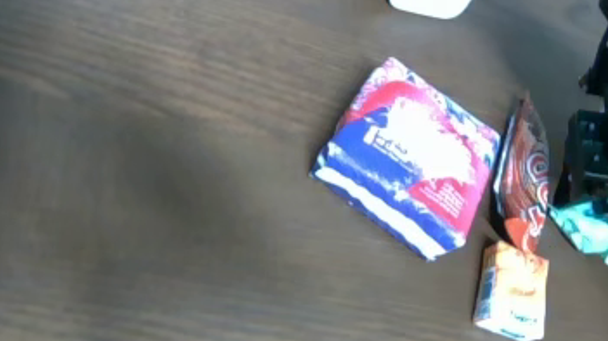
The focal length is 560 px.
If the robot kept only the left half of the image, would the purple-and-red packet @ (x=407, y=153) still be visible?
no

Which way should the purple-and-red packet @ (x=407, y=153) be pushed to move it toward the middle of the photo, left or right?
left

